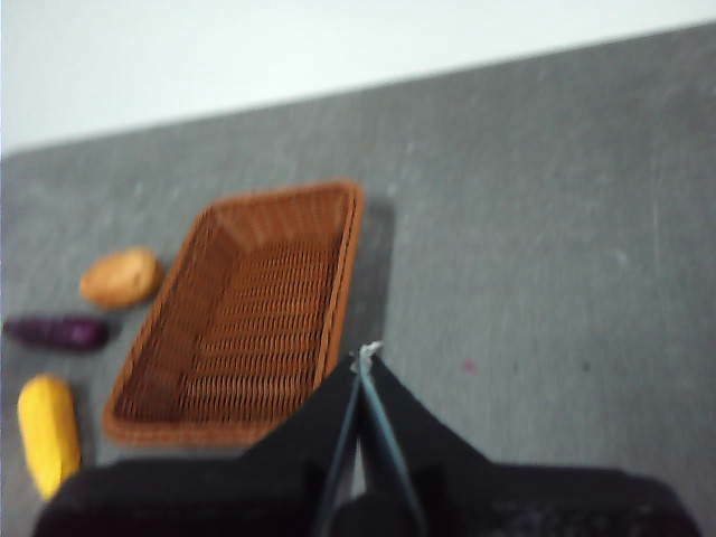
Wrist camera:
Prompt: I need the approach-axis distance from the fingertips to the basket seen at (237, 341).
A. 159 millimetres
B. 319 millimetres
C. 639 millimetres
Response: B

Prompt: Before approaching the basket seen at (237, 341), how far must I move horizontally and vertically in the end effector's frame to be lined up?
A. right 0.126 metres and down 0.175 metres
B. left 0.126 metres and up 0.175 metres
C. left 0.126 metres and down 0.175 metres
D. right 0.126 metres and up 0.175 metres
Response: C

